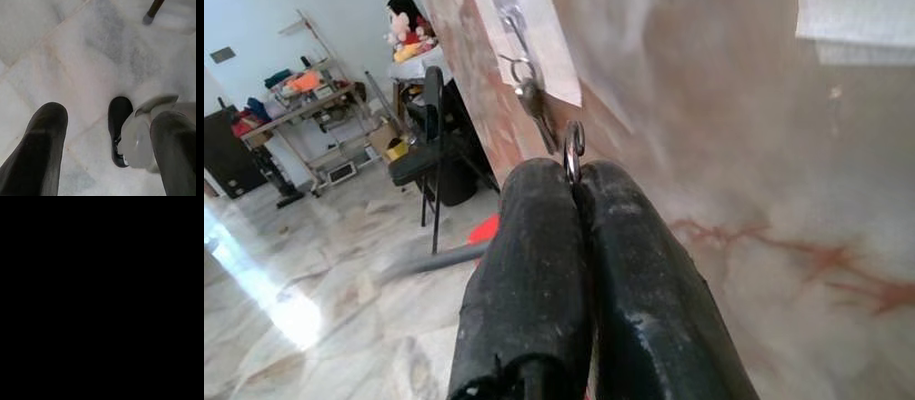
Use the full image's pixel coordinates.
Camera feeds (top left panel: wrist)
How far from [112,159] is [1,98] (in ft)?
1.20

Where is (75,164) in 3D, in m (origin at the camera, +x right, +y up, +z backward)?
(-0.065, -0.194, -0.629)

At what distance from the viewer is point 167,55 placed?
0.62m

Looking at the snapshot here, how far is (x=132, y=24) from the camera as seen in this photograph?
0.62 meters

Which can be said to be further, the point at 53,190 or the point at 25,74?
the point at 25,74

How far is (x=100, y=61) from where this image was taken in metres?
0.62

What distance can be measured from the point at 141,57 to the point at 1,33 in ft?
1.31

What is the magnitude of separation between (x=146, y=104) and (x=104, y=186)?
1.316 ft

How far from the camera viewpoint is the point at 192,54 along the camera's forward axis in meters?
0.62

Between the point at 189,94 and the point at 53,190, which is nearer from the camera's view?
the point at 53,190

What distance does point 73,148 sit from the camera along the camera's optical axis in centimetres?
62.9

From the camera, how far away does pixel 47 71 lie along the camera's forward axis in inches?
24.60

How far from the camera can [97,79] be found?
2.051 feet

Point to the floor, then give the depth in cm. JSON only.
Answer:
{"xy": [0, 46], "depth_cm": 62.4}

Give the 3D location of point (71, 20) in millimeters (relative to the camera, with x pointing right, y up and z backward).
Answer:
(-75, 215, -621)

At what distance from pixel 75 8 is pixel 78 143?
1.243 ft

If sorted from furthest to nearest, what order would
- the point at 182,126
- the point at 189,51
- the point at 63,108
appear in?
1. the point at 189,51
2. the point at 63,108
3. the point at 182,126

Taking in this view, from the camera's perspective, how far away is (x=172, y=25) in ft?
2.03
